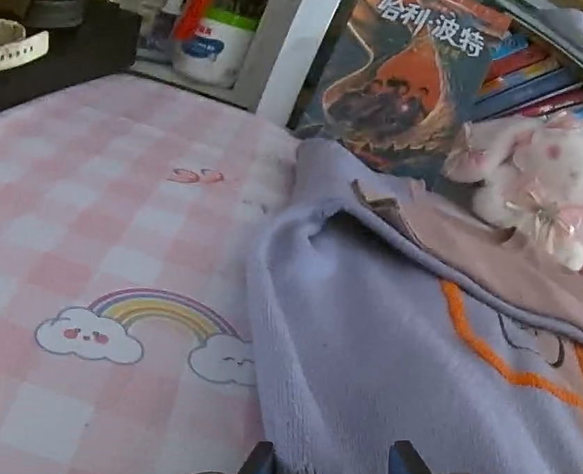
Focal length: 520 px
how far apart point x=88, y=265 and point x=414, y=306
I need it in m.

Around 0.172 m, point to point.

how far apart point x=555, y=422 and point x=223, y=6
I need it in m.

Around 0.663 m, point to point.

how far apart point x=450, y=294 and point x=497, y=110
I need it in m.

Around 0.425 m, point to point.

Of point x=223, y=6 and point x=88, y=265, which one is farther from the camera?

Point x=223, y=6 sits farther back.

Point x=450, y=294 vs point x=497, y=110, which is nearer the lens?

Point x=450, y=294, it seems.

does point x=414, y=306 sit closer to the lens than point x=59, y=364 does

Nope.

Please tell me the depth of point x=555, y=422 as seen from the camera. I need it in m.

The camera is 0.228 m from point x=555, y=422.

